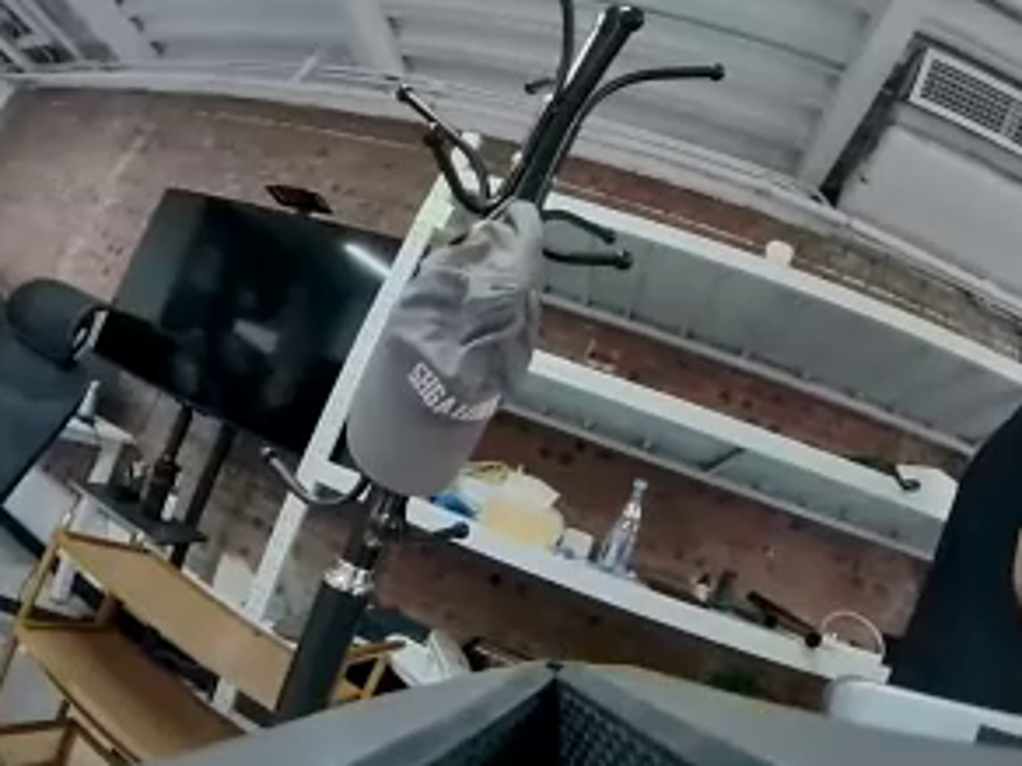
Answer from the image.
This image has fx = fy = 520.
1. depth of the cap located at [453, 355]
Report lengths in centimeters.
39.4 cm
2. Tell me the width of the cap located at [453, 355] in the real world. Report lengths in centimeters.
11.4 cm
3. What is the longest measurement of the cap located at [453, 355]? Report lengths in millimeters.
265 mm
